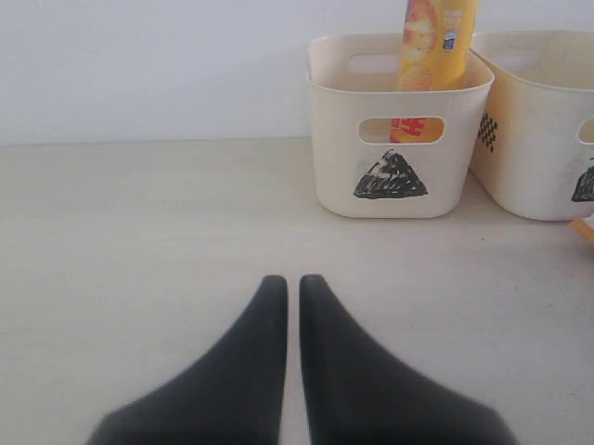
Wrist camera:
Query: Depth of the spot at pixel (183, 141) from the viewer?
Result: About 69.7 cm.
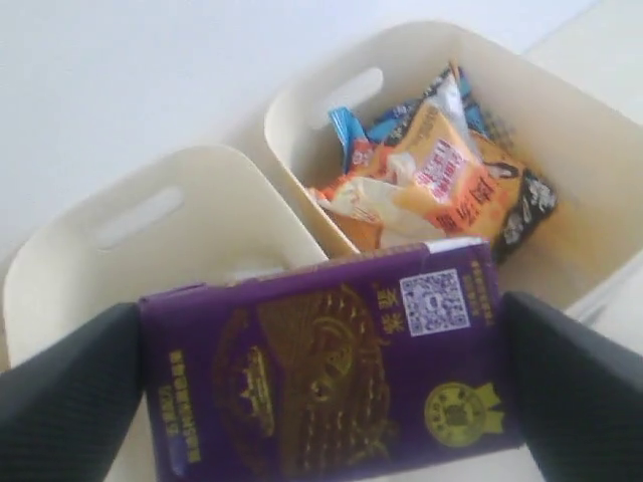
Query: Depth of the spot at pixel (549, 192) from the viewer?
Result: About 36.8 cm.
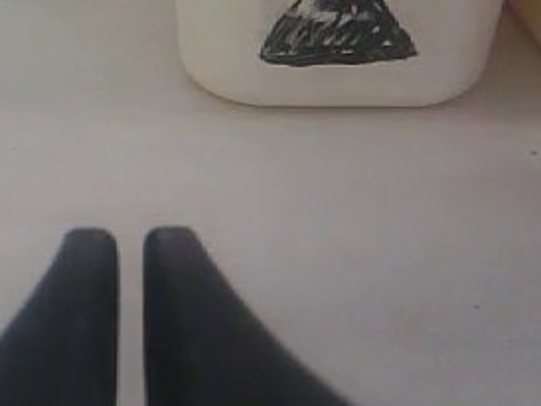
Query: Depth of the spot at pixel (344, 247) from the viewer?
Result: About 41.7 cm.
